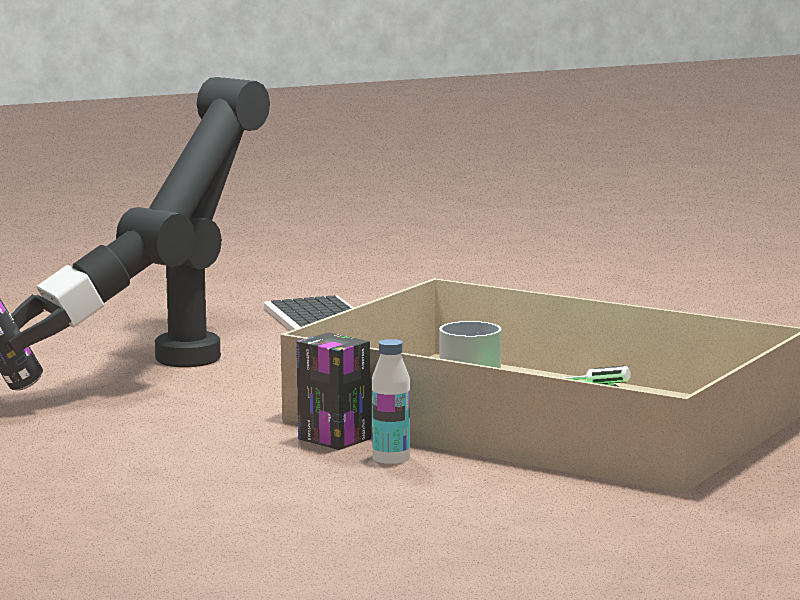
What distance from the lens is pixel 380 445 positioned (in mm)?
2582

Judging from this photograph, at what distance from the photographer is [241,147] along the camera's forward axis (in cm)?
505.8

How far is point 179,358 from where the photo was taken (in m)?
3.034

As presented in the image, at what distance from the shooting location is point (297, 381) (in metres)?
2.666

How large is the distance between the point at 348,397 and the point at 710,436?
1.545 feet

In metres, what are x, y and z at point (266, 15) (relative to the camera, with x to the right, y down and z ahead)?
(-0.402, -0.857, 6.104)

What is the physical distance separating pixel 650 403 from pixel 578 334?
499 mm

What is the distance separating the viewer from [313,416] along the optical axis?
265.8 cm

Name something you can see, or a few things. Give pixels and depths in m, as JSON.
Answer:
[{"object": "box", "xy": [333, 390], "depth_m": 2.626}, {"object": "screwdriver", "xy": [605, 375], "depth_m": 2.799}]

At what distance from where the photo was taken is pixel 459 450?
2.628 m

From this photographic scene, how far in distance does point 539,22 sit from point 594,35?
21.1cm

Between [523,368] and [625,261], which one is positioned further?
[625,261]

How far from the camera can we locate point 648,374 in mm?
2905

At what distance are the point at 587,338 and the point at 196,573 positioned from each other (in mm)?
919

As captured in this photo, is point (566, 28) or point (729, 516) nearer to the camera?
point (729, 516)

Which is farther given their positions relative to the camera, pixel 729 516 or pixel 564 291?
pixel 564 291

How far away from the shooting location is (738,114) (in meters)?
5.570

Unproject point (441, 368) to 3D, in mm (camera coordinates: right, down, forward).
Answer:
(54, 89, 2617)
